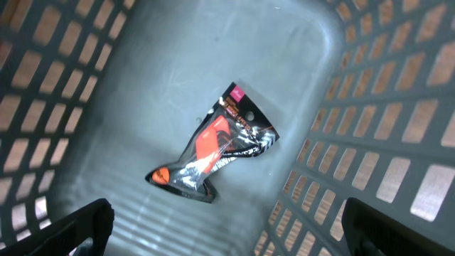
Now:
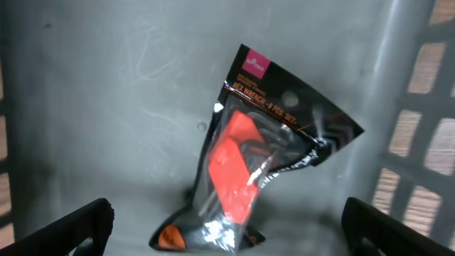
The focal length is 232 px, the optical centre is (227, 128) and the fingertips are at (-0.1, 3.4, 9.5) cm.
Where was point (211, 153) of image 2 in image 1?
[200, 133]
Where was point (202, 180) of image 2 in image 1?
[189, 147]
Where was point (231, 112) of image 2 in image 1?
[217, 116]
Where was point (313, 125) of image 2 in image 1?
[258, 133]
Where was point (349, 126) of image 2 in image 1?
[274, 134]
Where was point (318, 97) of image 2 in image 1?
[264, 118]
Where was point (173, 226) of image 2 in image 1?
[165, 167]
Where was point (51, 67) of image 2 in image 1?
[129, 65]
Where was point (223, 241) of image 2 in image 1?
[191, 181]
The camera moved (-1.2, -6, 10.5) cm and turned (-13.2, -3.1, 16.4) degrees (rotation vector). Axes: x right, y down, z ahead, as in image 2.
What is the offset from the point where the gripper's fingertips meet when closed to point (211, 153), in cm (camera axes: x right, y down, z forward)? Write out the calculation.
In image 1: (200, 133)
Lens distortion: small
With the camera's turn undone = (200, 133) rotated by (13.2, 3.1, -16.4) degrees = (207, 85)
Shift in y = 85 - 153 = -68 px
Pixels from centre = 85 - 128 = -43 px
Depth = (focal length * move down - pixels from centre * move ahead) / shift = (232 * (-6) - (-43) * 10.5) / (-68) = (-1392 - (-451.5)) / (-68) = -940.5 / (-68) = 13.8 cm
Right of the camera = (x - centre x) * depth / focal length = (211 - 227) * 13.8 / 232 = -1.0 cm
Down from the camera = (y - centre y) * depth / focal length = (153 - 128) * 13.8 / 232 = 1.5 cm
From the fingertips = (right, down, depth) - fingertips = (-1.0, 1.5, 13.8) - (-0.1, 3.4, 9.5) = (-0.9, -1.9, 4.3) cm
Between the fingers? no
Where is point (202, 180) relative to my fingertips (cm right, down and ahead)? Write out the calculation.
In image 1: (189, 147)
Lens distortion: small
With the camera's turn undone = (189, 147) rotated by (13.2, 3.1, -16.4) degrees = (201, 102)
Shift in y = 102 - 180 = -78 px
Pixels from centre = 102 - 128 = -26 px
Depth = (focal length * move down - pixels from centre * move ahead) / shift = (232 * (-6) - (-26) * 10.5) / (-78) = (-1392 - (-273)) / (-78) = -1119 / (-78) = 14.3 cm
Right of the camera = (x - centre x) * depth / focal length = (202 - 227) * 14.3 / 232 = -1.5 cm
Down from the camera = (y - centre y) * depth / focal length = (180 - 128) * 14.3 / 232 = 3.2 cm
From the fingertips = (right, down, depth) - fingertips = (-1.5, 3.2, 14.3) - (-0.1, 3.4, 9.5) = (-1.4, -0.2, 4.8) cm
Between the fingers? no
